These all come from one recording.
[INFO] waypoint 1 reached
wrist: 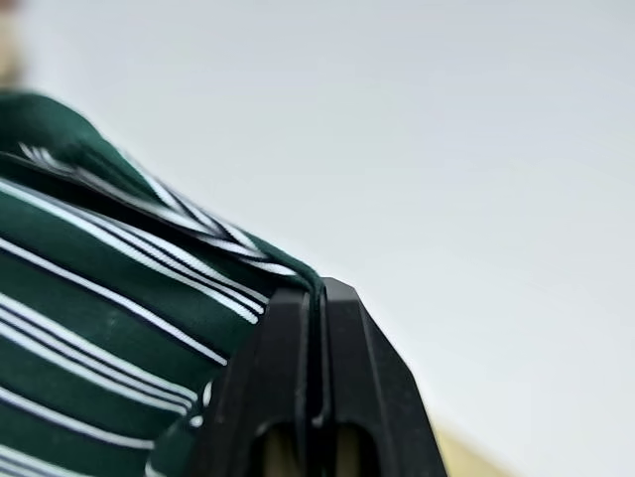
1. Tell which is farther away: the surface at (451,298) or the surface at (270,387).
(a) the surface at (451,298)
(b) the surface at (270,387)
a
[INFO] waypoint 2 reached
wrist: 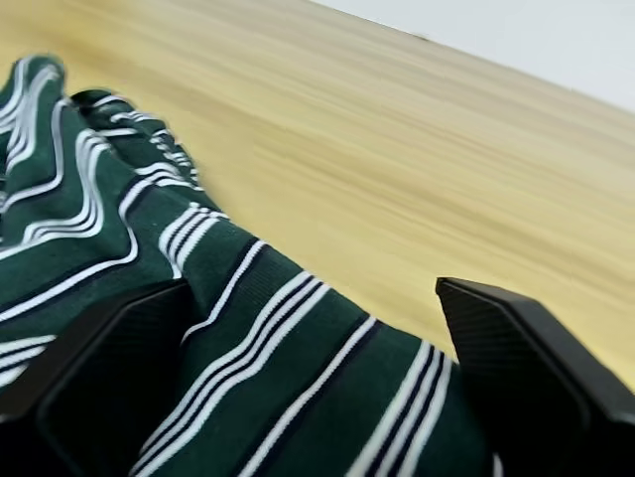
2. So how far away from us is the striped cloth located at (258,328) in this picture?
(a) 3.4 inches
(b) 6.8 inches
a
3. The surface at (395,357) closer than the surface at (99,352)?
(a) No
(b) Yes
a
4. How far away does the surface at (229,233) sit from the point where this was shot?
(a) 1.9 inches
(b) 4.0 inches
b
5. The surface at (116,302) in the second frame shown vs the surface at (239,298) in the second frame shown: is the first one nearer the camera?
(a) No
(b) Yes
b
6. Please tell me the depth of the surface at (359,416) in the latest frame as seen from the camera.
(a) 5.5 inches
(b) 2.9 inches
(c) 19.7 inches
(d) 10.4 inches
b
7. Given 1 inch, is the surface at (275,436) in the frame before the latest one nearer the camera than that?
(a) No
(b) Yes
a
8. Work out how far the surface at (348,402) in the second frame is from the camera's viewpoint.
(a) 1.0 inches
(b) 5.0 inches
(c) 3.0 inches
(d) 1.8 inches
c
